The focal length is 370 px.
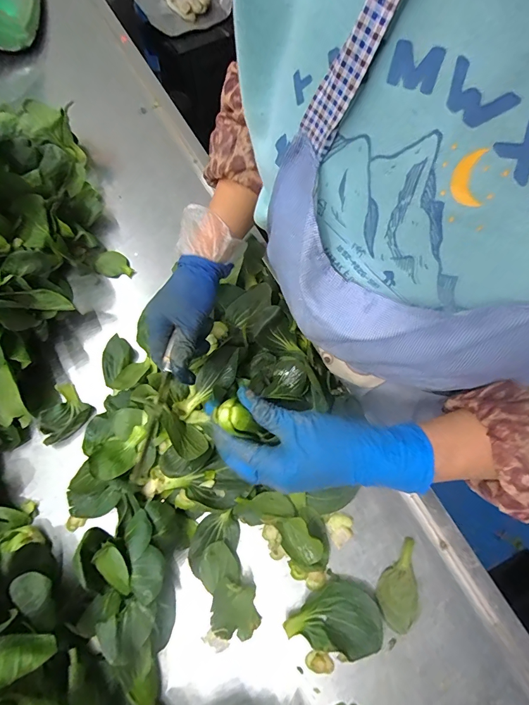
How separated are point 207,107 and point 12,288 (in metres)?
0.959

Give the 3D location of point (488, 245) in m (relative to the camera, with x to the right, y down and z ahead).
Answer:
(0.111, -0.053, 0.186)

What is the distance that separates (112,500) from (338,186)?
407 millimetres

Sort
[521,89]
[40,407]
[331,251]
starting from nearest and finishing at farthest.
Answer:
1. [521,89]
2. [331,251]
3. [40,407]

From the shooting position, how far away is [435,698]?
38.6cm

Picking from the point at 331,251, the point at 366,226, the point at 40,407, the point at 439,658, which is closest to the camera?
the point at 366,226

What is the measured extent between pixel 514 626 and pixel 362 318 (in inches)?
15.26

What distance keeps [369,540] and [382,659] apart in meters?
0.115

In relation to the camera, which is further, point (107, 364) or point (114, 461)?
point (107, 364)

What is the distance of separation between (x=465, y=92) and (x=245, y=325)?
352mm

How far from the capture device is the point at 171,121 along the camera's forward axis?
0.639 meters

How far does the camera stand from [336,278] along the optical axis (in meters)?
0.252

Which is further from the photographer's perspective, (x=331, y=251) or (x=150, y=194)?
(x=150, y=194)

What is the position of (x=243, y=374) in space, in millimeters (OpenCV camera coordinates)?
(-25, 28, 459)

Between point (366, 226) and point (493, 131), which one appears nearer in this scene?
point (493, 131)

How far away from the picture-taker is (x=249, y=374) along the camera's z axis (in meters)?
0.458

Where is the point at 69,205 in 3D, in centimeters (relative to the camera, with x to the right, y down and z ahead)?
(-29.5, -22.2, 56.7)

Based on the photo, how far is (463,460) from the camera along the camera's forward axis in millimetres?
282

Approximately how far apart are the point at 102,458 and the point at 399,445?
0.335 meters

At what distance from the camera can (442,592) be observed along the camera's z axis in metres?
0.414

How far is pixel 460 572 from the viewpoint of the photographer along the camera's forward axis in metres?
0.413

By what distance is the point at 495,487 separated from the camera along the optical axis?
0.996ft

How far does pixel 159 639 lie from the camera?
408 millimetres
